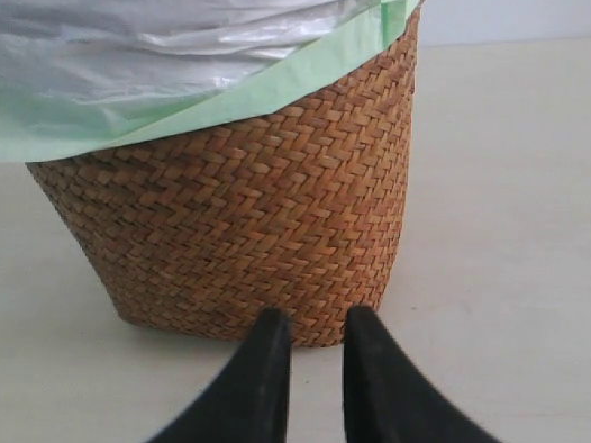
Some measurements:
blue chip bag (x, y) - Not found.
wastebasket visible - Yes.
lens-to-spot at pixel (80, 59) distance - 7.4 in.
